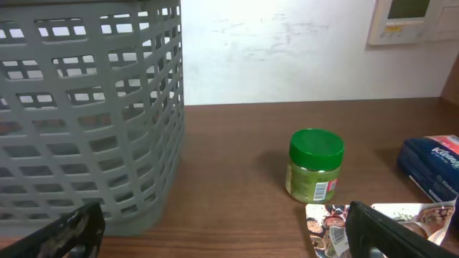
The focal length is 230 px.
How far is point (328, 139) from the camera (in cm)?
29.4
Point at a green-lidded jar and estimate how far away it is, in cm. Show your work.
Pixel: (316, 151)
Edge pixels: (288, 163), (339, 169)
Span in pixels = √((339 - 288)² + (169 - 163)²) = 51 px
Actual span ≈ 6.1 cm
Depth = focal length × actual span / span in pixels = 230 × 6.1 / 51 = 27.5 cm
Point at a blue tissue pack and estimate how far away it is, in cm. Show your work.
Pixel: (427, 160)
Edge pixels: (428, 137), (428, 195)
Span in pixels = 195 - 137 = 58 px
Actual span ≈ 8.4 cm
Depth = focal length × actual span / span in pixels = 230 × 8.4 / 58 = 33.3 cm
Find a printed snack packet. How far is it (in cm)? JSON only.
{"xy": [424, 218], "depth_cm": 22.3}
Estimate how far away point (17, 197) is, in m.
0.227
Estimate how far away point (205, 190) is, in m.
0.342
